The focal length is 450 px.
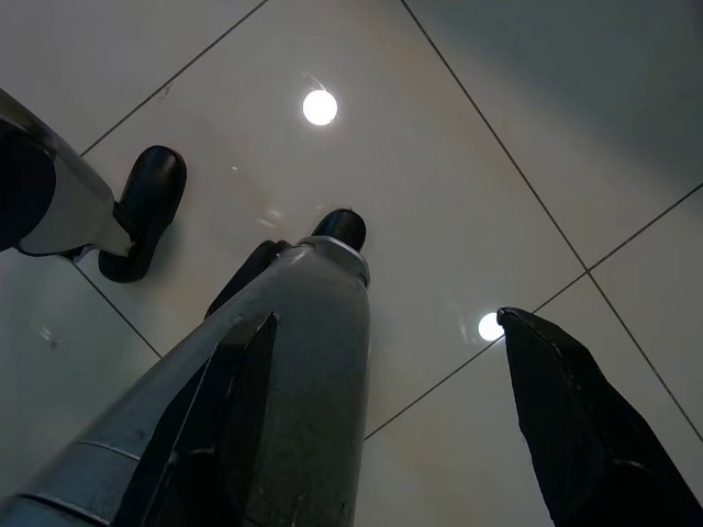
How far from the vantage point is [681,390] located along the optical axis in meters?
0.644

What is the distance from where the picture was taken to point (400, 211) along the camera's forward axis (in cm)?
58.9

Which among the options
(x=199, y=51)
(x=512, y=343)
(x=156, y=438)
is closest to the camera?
(x=156, y=438)

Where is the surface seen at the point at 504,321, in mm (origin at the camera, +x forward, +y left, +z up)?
(112, -38, -16)

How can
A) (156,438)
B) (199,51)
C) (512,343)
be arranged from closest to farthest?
1. (156,438)
2. (512,343)
3. (199,51)

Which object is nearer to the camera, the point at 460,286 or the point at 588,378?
the point at 588,378

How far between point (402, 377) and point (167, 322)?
0.338 metres

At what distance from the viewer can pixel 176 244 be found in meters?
0.604

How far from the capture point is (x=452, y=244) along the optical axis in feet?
1.955

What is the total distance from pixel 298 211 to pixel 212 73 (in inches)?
7.98

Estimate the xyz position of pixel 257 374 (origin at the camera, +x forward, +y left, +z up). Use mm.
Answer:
(93, 20, -24)

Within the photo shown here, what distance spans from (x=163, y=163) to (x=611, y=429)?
59.2 centimetres

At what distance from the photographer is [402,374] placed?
630mm

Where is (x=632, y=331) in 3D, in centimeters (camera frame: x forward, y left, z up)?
(62.2, -39.4, -10.2)

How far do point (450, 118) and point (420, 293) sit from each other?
9.21 inches

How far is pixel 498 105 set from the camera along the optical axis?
567 millimetres

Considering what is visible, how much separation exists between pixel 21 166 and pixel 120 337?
41.4cm

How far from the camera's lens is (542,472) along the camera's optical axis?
8.7cm

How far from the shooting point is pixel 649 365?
25.00 inches

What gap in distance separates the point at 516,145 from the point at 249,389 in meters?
0.569

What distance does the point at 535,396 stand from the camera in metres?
0.092

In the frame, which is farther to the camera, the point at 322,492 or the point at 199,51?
the point at 199,51

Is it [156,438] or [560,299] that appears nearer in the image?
[156,438]
